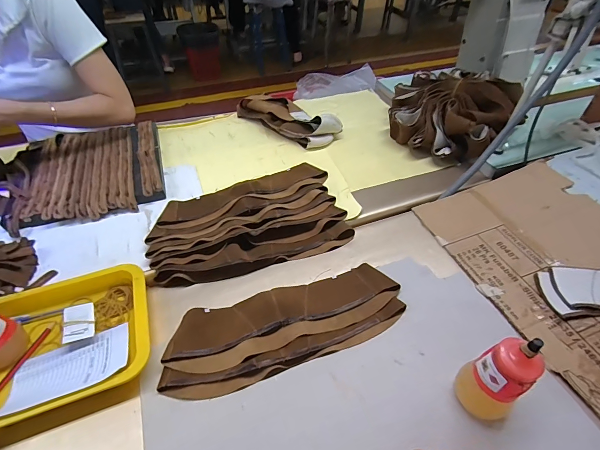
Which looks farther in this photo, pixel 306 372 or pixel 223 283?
pixel 223 283

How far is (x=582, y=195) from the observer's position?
646 mm

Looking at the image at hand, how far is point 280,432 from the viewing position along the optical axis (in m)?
0.415

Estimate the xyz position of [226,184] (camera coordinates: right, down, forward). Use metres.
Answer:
(-0.165, -0.090, 0.731)

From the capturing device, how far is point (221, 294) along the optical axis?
21.16 inches

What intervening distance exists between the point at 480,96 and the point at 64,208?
37.04 inches

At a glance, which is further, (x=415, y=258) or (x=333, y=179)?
(x=333, y=179)

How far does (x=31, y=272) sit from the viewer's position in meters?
0.561

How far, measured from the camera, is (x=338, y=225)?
0.636 meters

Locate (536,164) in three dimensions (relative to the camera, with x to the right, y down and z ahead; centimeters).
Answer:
(52.7, -13.5, 73.1)

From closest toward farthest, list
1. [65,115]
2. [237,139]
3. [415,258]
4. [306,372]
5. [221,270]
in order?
[306,372] < [221,270] < [415,258] < [65,115] < [237,139]

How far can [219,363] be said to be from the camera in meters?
0.456

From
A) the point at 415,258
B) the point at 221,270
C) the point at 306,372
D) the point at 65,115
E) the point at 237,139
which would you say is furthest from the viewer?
the point at 237,139

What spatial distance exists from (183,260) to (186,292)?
2.13 inches

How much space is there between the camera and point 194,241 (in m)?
0.580

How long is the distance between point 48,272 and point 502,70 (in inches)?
45.92

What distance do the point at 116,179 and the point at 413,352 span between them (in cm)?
66.5

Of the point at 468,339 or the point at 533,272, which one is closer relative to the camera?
the point at 468,339

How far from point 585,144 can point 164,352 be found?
3.292 ft

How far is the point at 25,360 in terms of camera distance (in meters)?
0.468

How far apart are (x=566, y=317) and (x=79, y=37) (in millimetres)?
1039

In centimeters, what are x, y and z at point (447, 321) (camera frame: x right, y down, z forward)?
(23.4, 15.3, 51.9)

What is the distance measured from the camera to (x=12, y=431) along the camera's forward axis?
0.420 m
